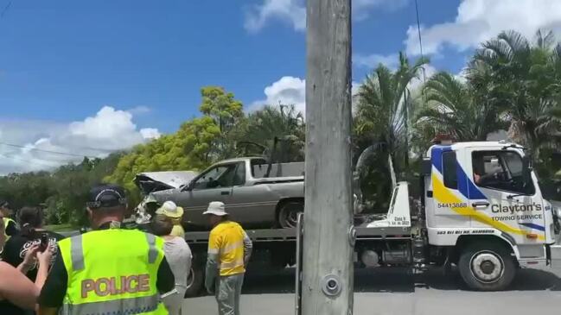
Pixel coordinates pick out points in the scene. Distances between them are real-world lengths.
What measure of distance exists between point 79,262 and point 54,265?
0.11 meters

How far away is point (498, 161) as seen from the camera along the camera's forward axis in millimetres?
10281

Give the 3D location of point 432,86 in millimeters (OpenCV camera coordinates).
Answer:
(5126, -2388, 20312)

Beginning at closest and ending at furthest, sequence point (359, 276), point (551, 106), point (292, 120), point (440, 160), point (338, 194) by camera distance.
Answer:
point (338, 194), point (440, 160), point (359, 276), point (551, 106), point (292, 120)

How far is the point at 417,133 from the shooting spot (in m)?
19.9

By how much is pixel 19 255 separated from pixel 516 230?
332 inches

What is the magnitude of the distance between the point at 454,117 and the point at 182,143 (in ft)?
50.1

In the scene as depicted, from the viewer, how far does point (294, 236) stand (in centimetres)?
1066

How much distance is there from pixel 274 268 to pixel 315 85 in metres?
8.51

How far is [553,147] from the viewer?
18.9 meters

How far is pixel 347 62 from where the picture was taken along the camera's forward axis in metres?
3.32

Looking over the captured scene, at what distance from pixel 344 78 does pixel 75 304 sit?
1.78 m

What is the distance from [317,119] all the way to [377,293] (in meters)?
8.04

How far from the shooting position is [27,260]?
3352mm

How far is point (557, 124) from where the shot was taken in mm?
18531

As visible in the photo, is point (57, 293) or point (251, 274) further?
point (251, 274)

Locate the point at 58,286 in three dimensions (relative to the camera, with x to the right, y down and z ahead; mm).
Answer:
(-959, 560, 2604)

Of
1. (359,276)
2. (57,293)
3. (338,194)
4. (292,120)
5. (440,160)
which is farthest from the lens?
(292,120)

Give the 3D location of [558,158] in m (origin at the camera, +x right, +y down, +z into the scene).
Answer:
(8.70, 0.03, 18.84)

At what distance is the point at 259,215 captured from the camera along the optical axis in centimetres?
1106

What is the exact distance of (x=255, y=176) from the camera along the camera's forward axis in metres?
11.3

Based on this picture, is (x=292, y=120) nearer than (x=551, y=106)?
No

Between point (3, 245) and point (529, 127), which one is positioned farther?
point (529, 127)
